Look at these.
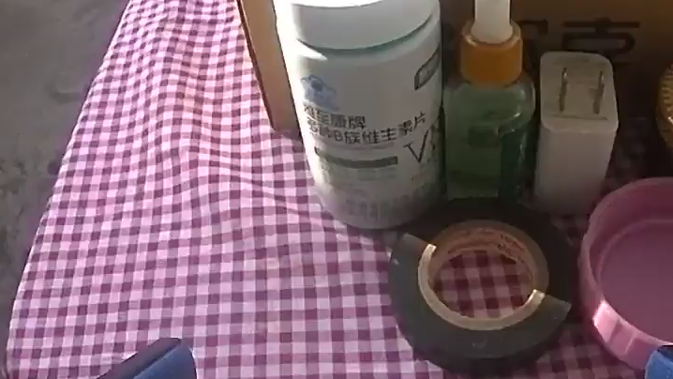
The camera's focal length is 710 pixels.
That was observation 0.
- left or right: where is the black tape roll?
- Right.
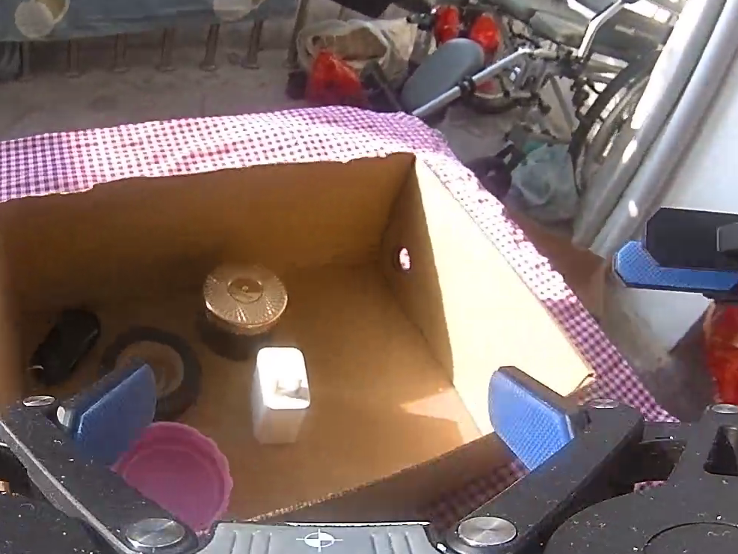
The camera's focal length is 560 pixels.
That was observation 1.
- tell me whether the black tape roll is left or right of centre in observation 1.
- Left.
